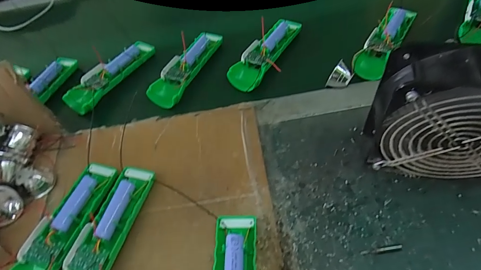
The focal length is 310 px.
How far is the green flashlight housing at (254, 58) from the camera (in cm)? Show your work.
Endpoints: (294, 21), (235, 88)
Physical size ~ 13.7 cm
Size in pixels = sqrt((294 - 235)**2 + (88 - 21)**2) = 89 px
Depth = focal length * physical size / size in pixels = 310 * 13.7 / 89 = 47.7 cm
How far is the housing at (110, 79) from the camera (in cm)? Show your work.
Endpoints: (69, 108), (143, 42)
Physical size ~ 15.9 cm
Size in pixels = sqrt((143 - 69)**2 + (108 - 42)**2) = 99 px
Depth = focal length * physical size / size in pixels = 310 * 15.9 / 99 = 49.8 cm
